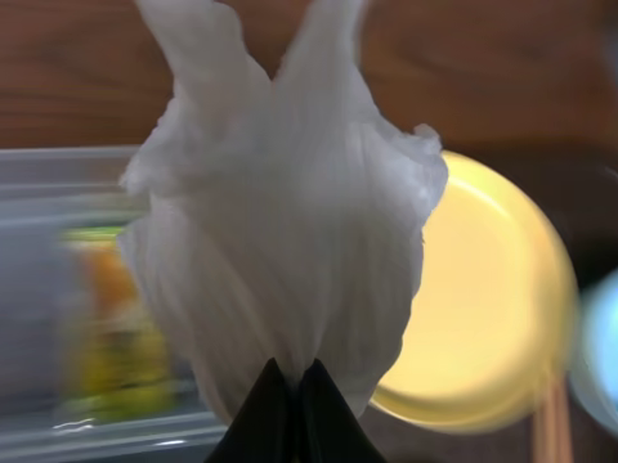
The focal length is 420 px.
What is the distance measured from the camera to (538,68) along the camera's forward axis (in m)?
0.370

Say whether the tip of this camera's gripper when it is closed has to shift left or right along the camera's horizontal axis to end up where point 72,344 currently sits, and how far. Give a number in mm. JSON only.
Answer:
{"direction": "left", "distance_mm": 147}

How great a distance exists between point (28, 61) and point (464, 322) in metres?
0.378

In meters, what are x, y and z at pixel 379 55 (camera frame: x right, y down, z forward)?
(0.058, -0.146, 0.351)

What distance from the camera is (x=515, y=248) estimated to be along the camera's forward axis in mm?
317

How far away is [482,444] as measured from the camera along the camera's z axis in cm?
28.5

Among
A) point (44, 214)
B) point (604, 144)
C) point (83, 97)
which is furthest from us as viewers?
point (604, 144)

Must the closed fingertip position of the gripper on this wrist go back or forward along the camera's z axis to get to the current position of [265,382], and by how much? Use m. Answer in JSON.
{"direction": "back", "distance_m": 0.020}

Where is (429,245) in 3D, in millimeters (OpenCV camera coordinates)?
(89, 10, 315)

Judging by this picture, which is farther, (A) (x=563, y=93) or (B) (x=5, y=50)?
(A) (x=563, y=93)

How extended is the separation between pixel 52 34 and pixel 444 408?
40.0cm

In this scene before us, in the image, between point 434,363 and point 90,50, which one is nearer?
point 434,363

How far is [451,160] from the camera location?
0.328 metres

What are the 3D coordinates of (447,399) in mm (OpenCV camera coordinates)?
(93, 114, 286)

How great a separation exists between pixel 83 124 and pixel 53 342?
0.157 m

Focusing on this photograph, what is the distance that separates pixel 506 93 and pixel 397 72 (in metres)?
0.096

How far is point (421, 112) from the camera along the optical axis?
0.343 meters

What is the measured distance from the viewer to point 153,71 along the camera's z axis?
31.9 cm

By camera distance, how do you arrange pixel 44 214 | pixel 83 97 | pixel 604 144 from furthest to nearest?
pixel 604 144 → pixel 83 97 → pixel 44 214

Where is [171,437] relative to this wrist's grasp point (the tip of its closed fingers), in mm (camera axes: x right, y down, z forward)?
(-81, 96, 162)

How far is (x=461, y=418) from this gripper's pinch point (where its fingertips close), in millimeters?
229

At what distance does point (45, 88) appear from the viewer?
303mm

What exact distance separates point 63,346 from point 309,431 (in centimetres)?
25.5

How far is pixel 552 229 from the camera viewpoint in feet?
1.025

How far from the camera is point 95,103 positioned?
1.003ft

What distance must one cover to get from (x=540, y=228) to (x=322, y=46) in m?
0.216

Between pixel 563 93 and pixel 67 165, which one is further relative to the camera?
pixel 563 93
